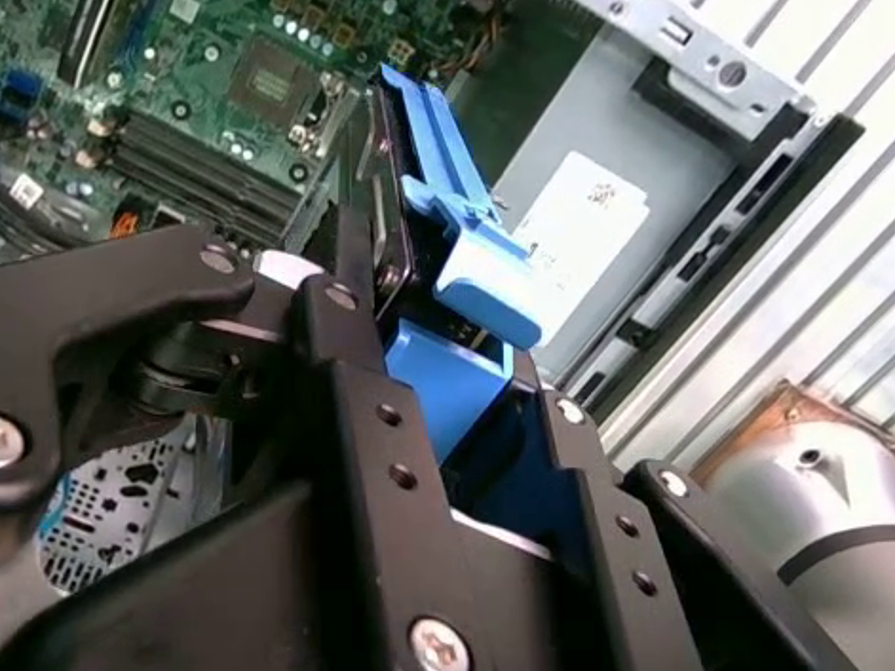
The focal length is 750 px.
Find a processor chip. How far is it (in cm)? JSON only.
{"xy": [272, 80], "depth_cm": 41.2}
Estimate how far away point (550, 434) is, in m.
0.115
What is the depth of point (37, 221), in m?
0.384
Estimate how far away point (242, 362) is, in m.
0.105
